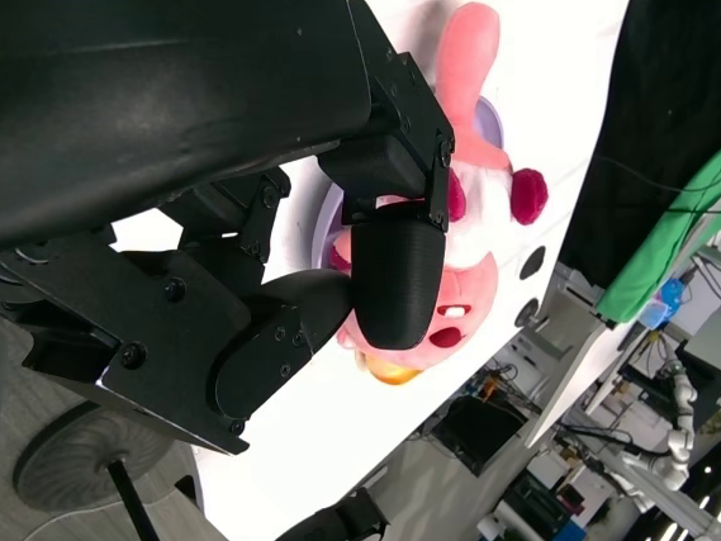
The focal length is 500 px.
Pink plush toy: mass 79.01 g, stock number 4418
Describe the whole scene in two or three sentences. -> A black robotic gripper reaches over a white table where a pink and white plush toy lies on top of a light purple object. Beyond the table is a cluttered workspace with a black curtain, green fabric, cables and a white robot arm. The view is tilted, so the room appears turned on its side.
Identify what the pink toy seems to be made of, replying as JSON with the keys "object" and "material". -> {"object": "pink toy", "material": "soft plush fabric"}
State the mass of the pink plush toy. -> 79.01 g
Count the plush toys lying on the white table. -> There is one plush toy on the table.
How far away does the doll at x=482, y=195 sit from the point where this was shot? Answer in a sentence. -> The depth at the doll at x=482, y=195 is 28.2 cm.
